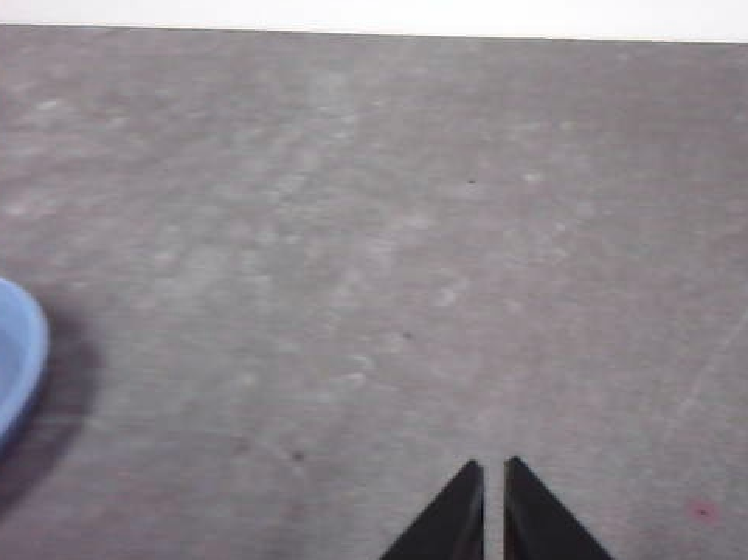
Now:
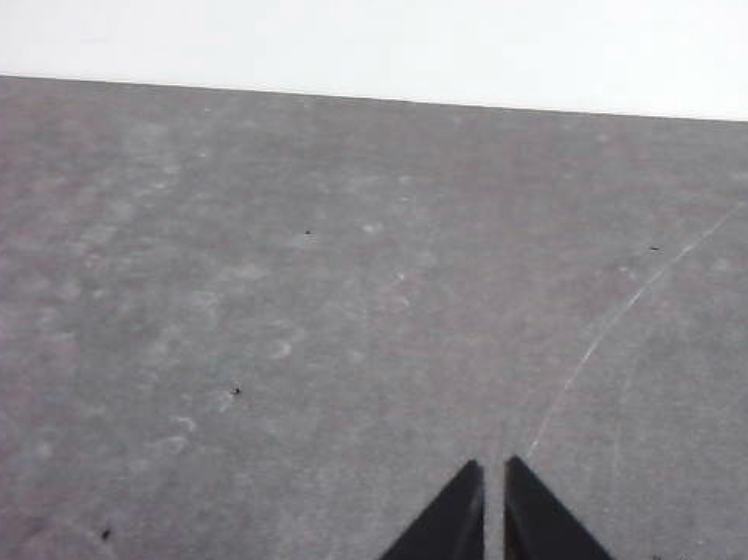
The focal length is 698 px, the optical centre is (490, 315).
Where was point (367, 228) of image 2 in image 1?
[527, 178]
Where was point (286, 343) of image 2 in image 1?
[451, 291]
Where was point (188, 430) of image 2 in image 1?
[366, 368]
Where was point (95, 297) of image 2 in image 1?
[287, 242]
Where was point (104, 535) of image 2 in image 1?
[297, 458]
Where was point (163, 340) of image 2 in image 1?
[345, 284]
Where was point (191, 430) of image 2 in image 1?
[368, 368]
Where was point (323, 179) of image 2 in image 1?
[487, 126]
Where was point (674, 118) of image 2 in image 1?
out of view
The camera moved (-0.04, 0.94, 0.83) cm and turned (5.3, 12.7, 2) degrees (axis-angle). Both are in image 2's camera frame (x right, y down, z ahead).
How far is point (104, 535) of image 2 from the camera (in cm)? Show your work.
Same point in image 1: (297, 458)
Lens distortion: small
Without the rotation = (297, 458) rotated by (-5.3, -12.7, -2) degrees = (116, 554)
Disparity in y = 554 - 535 = 19 px
Pixels from centre = 554 - 315 = 239 px
Depth = (focal length × move down - pixels from centre × move ahead) / disparity = (698 × 0.94 - 239 × 0.83) / 19 = (656.12 - 198.37) / 19 = 457.75 / 19 = 24.1 cm
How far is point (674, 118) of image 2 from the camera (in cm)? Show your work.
Same point in image 1: out of view, so can't triangulate
Depth ≈ 71.3 cm
